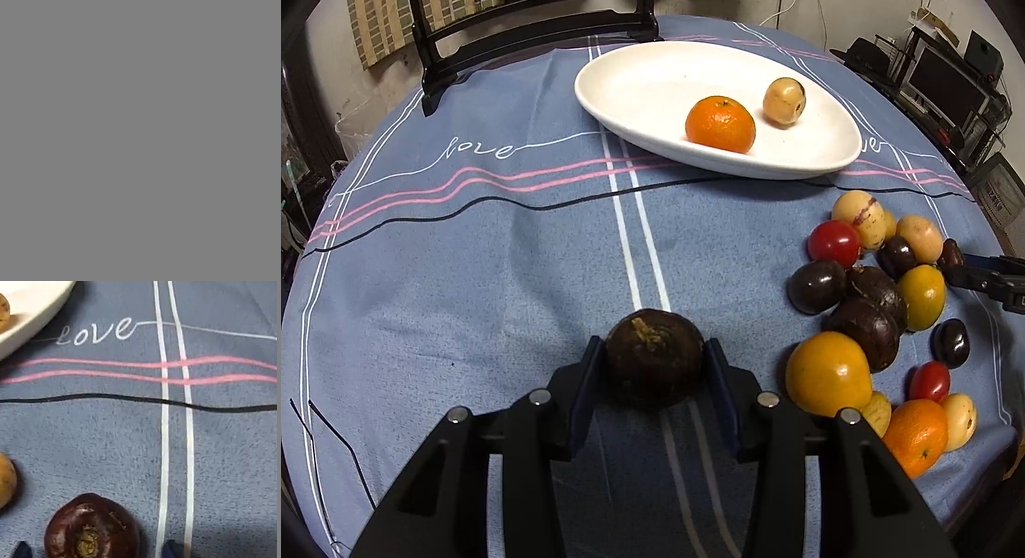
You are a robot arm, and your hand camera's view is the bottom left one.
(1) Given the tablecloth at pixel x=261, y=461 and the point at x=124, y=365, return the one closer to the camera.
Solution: The tablecloth at pixel x=261, y=461
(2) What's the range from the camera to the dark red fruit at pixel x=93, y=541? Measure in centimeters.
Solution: Approximately 10.5 cm
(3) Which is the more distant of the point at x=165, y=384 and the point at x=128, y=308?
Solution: The point at x=128, y=308
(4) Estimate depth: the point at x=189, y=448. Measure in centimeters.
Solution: Approximately 14.4 cm
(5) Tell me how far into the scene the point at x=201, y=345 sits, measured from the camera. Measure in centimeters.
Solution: Approximately 18.3 cm
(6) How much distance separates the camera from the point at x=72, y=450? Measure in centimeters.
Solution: Approximately 15.0 cm
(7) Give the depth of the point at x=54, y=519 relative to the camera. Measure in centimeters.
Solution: Approximately 11.2 cm
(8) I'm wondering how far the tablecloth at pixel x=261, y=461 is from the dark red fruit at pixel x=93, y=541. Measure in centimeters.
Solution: Approximately 9.2 cm
